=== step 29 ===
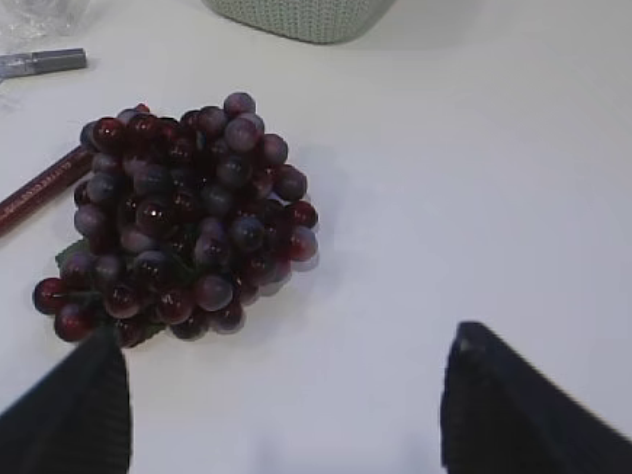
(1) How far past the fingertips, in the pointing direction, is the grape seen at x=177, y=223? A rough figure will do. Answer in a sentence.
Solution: Measured along the approach axis, the fingertips are short of the grape seen at x=177, y=223 by 21 cm.
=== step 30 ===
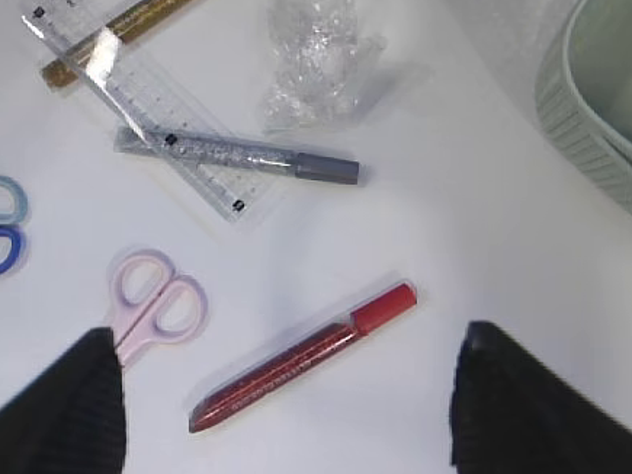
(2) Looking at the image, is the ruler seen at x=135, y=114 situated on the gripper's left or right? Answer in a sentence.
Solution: Relative to my fingers, the ruler seen at x=135, y=114 is on my left.
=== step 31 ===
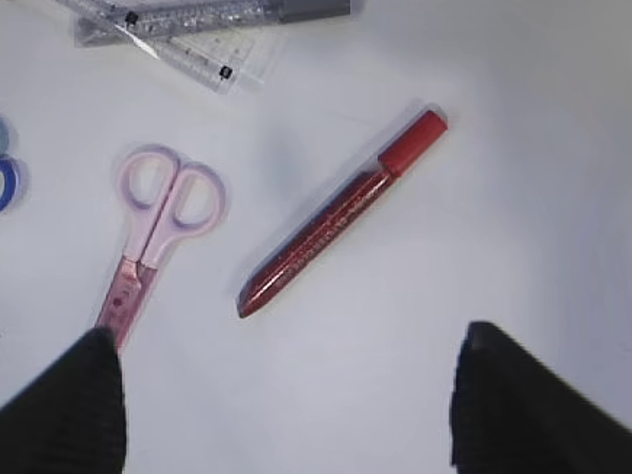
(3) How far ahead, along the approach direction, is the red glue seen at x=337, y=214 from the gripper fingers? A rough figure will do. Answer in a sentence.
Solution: Along the tool axis, the red glue seen at x=337, y=214 sits beyond the tool tip by 19 cm.
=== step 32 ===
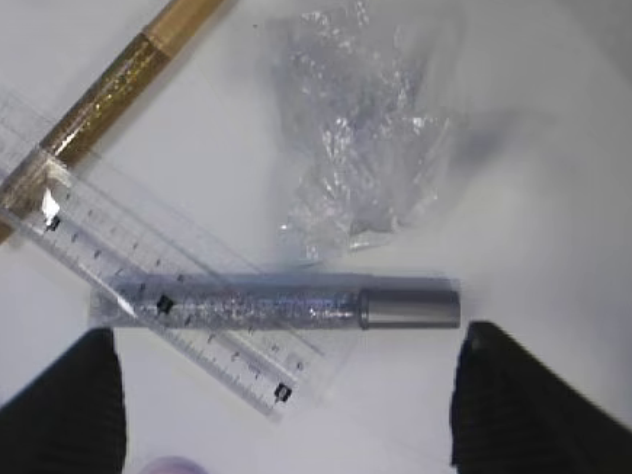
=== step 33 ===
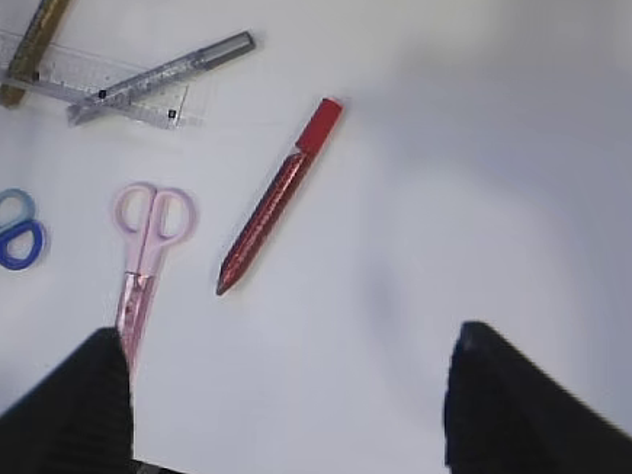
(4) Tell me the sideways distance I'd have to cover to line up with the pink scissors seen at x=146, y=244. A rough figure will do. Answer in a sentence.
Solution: Relative to the jaws, the side-to-side position of the pink scissors seen at x=146, y=244 is 8 cm to the left.
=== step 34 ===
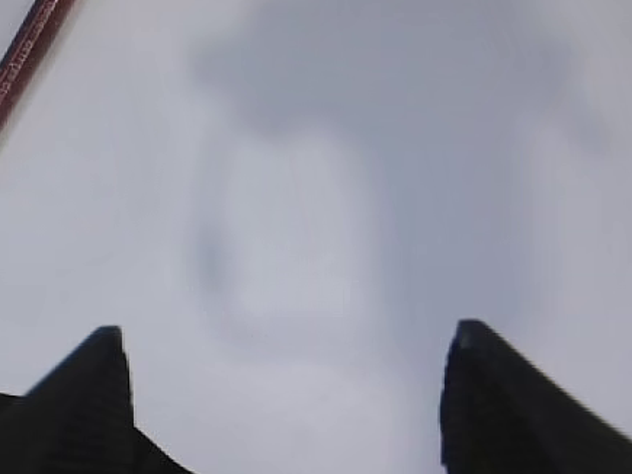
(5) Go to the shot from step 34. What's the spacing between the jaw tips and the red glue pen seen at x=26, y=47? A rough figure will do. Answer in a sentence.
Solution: From the fingertips, the distance to the red glue pen seen at x=26, y=47 comes to 26 cm.
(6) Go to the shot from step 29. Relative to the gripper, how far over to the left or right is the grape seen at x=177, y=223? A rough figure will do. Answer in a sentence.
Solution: Lining my fingers up with the grape seen at x=177, y=223 takes a sideways move of 5 cm to the left.
